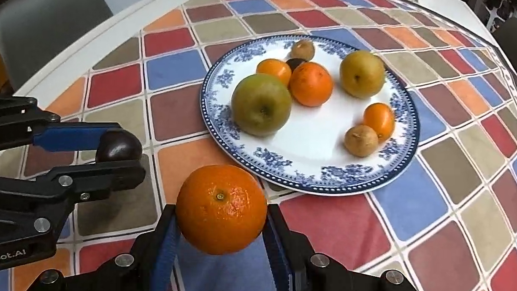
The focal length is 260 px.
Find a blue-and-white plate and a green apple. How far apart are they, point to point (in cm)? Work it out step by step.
Blue-and-white plate: pixel (305, 156), depth: about 19.9 cm
Green apple: pixel (260, 101), depth: about 18.9 cm
Gap in the image plane: about 5.6 cm
Depth gap = 19.9 - 18.9 = 1.0 cm
Total distance = sqrt(gap in the image plane^2 + depth gap^2) = sqrt(5.6^2 + 1.0^2) = 5.7 cm
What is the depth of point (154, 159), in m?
0.214
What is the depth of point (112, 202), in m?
0.189
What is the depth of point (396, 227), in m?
0.156
